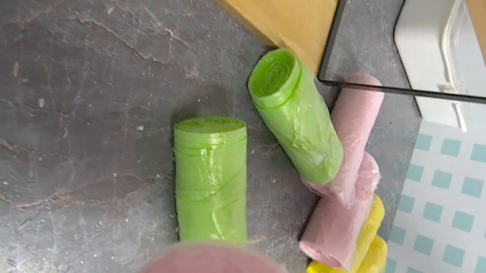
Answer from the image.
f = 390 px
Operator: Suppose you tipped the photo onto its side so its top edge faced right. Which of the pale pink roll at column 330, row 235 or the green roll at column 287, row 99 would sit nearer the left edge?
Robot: the pale pink roll
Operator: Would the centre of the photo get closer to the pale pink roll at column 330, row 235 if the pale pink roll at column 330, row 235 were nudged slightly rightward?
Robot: no
